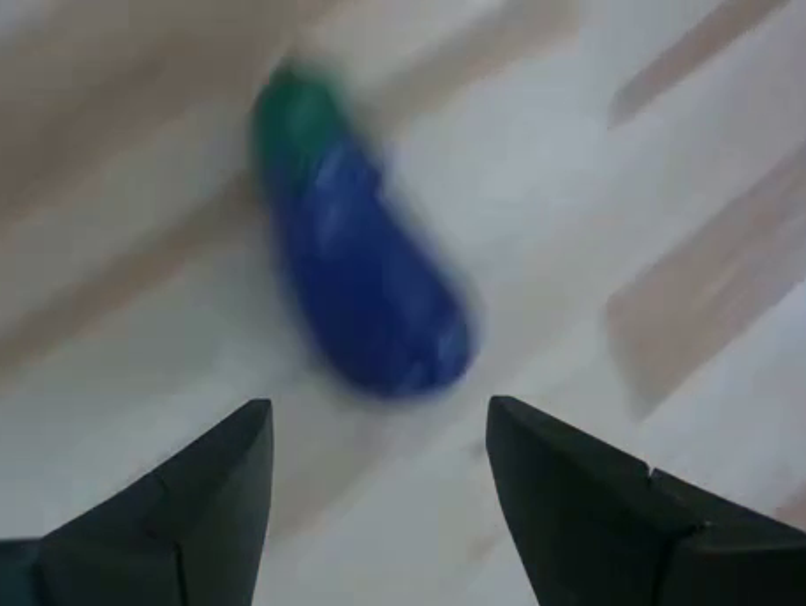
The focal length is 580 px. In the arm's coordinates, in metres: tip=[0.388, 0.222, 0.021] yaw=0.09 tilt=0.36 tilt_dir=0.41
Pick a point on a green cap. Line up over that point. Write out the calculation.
Green cap: pixel (298, 118)
Going straight down, the gripper lands at: (366, 402)
Offset right in the image ≈ -0.013 m
Offset up in the image ≈ 0.053 m
Image right, in the arm's axes = (cos(yaw), sin(yaw)) = (cos(0.09), sin(0.09)) = (0.996, 0.090)
Image up, in the arm's axes = (-sin(yaw), cos(yaw)) = (-0.090, 0.996)
Move = offset right × image right + offset up × image up = -0.013 × (0.996, 0.090) + 0.053 × (-0.090, 0.996) = (-0.018, 0.052) m
Goal = tip + move = (0.388, 0.222) + (-0.018, 0.052) = (0.370, 0.274) m
Length of the move = √((-0.018)² + 0.052²) = 0.055 m
Lined up to begin with (within 0.02 m)? 0.055 ≥ 0.02, so no
